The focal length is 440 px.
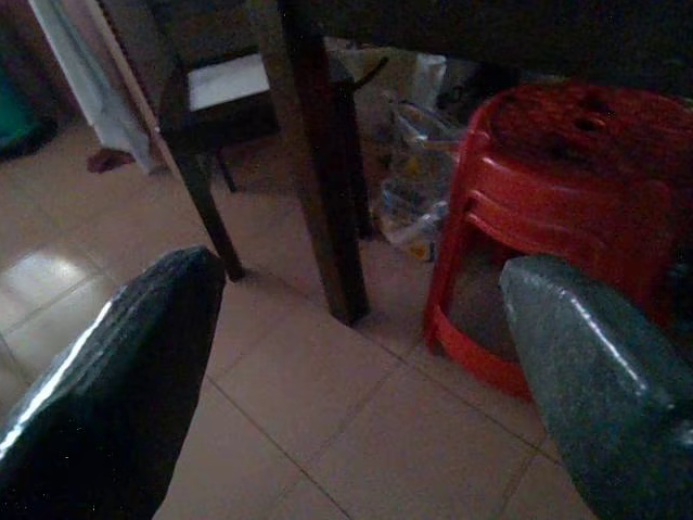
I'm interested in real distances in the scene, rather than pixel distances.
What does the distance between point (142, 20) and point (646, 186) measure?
45.34 inches

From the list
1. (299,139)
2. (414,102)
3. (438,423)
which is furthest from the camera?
(414,102)

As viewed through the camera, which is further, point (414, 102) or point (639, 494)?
point (414, 102)

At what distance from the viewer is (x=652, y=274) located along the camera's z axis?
0.489m

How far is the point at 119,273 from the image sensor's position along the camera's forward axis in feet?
3.789

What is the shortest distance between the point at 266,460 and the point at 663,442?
32.14 inches

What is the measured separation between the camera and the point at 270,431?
2.672 feet

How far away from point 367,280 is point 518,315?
92.4 cm

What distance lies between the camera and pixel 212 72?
0.972 meters

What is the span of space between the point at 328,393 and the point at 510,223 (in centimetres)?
49.9

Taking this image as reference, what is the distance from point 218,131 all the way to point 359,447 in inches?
24.96

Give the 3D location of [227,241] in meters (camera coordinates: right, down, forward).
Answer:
(-0.273, -0.043, 1.003)

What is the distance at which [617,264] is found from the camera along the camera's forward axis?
1.584 feet

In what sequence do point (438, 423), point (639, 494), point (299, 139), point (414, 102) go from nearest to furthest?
point (639, 494) < point (299, 139) < point (438, 423) < point (414, 102)

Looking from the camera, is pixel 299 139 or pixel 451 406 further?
pixel 451 406

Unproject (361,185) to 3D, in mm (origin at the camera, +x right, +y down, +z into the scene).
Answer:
(36, -174, 1013)

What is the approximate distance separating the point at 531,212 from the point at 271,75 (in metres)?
0.367

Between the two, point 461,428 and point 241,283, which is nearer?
point 461,428

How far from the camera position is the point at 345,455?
76.4 centimetres

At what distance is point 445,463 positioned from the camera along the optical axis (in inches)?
28.68

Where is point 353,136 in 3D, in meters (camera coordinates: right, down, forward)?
(0.014, -0.262, 0.921)

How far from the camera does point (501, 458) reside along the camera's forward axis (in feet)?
2.357

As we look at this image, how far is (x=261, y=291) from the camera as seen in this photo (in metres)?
1.043
